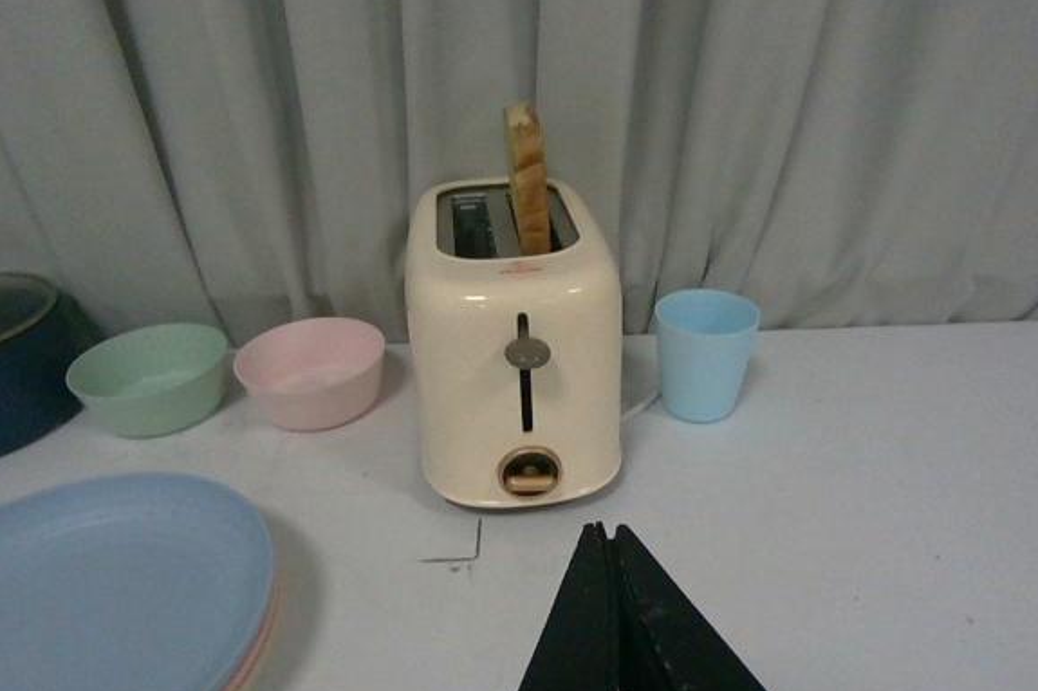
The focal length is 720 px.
Query: If this photo were flipped top-to-bottom, on which side would the blue plate at (107, 601) appear, left or right?
Result: left
Query: To slip past the blue plate at (107, 601) without contact, should the gripper travel along the left or right part of the frame?
Result: right
